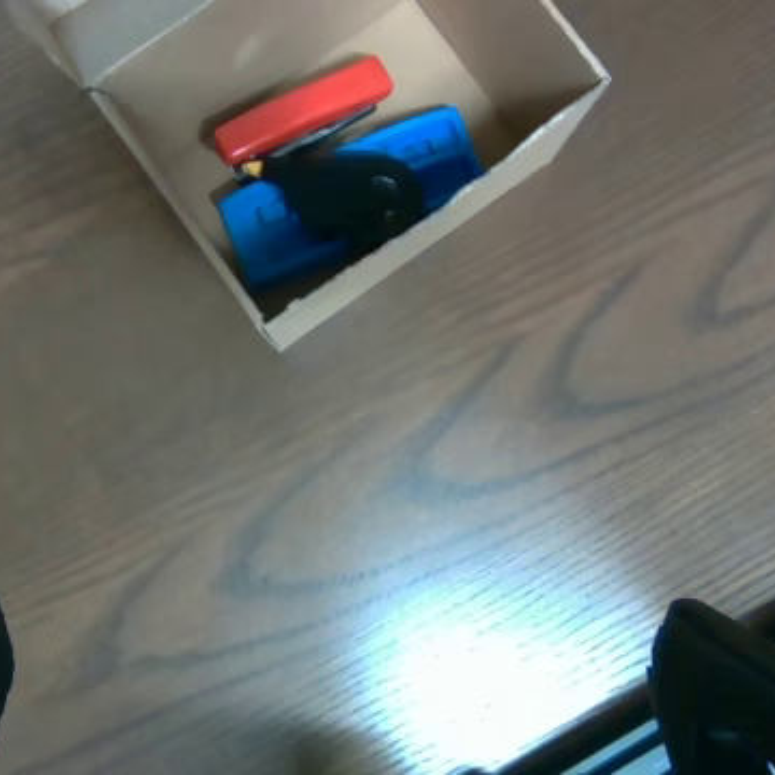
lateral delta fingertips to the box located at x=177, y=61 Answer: Left 71 mm
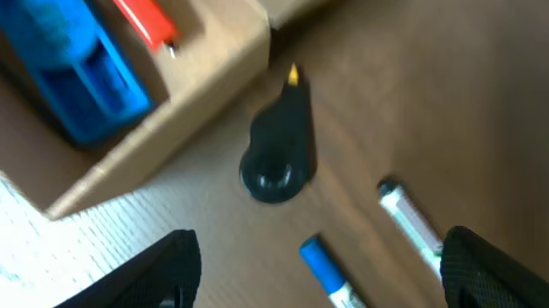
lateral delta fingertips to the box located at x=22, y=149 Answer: Left 153 mm
